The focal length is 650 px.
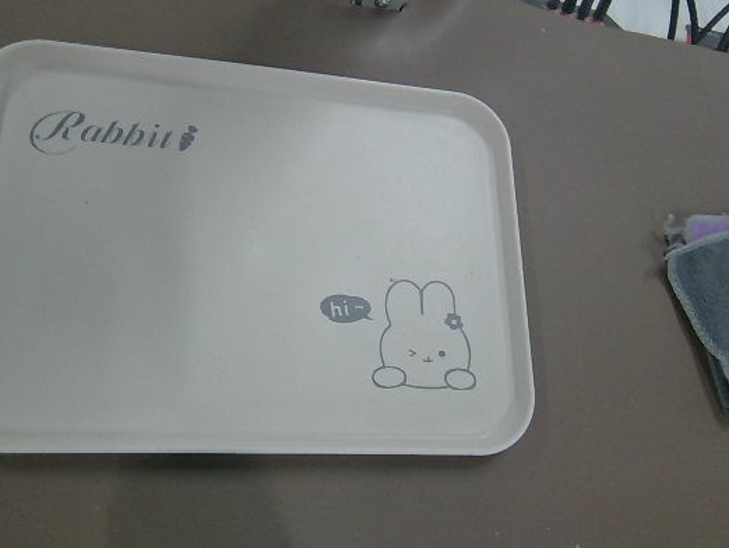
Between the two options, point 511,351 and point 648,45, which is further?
point 648,45

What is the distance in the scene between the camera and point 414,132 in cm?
40.7

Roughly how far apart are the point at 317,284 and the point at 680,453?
0.23 meters

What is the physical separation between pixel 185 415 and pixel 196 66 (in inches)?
7.91

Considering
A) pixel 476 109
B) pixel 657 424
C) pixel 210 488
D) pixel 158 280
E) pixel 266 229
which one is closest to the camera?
pixel 210 488

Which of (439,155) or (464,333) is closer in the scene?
(464,333)

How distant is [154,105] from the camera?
14.50 inches

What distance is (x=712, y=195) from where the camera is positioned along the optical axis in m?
0.45

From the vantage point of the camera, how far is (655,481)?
0.37 m

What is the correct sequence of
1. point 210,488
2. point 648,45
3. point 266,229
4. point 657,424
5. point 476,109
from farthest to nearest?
point 648,45 > point 476,109 > point 657,424 > point 266,229 > point 210,488

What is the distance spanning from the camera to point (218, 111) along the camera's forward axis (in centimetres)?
37.8

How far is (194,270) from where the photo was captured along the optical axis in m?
0.34

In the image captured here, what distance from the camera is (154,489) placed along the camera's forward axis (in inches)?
11.90

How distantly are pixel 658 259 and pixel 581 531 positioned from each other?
180 millimetres

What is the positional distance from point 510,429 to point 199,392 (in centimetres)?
16.8

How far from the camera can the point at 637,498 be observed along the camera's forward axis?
36.6 cm

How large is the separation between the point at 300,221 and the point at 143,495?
166 millimetres

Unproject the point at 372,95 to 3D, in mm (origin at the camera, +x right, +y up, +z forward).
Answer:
(5, 110, 406)

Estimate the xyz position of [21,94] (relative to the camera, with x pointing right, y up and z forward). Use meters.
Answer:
(-0.187, 0.098, 0.350)

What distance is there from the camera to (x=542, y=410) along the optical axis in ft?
1.21

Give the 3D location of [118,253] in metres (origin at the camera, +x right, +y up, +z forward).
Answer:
(-0.129, 0.011, 0.335)

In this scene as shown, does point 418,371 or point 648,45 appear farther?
point 648,45

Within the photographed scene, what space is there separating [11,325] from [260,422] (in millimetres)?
130
